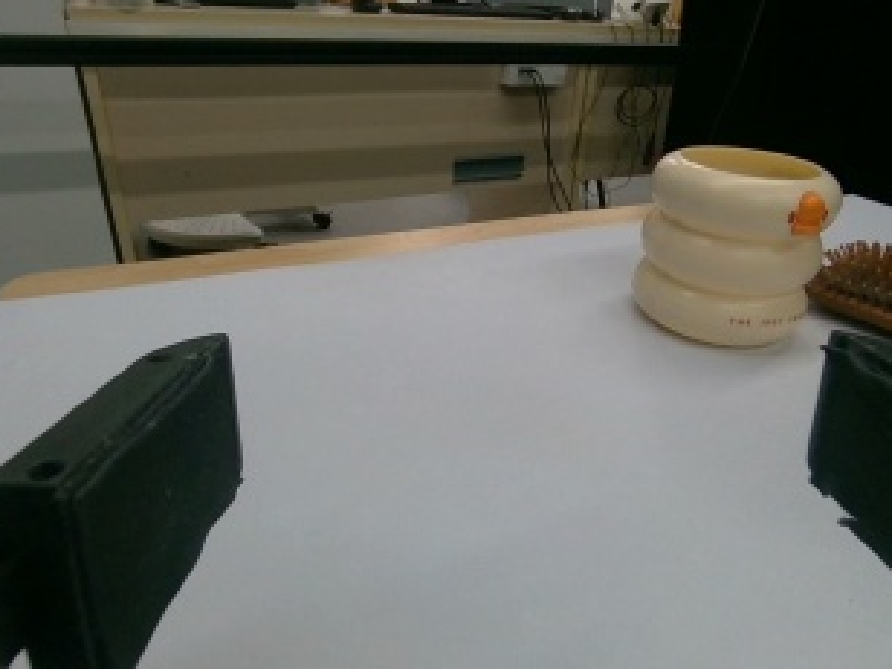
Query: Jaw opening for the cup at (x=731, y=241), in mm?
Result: About 95 millimeters.
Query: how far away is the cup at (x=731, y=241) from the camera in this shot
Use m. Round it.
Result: About 0.34 meters.
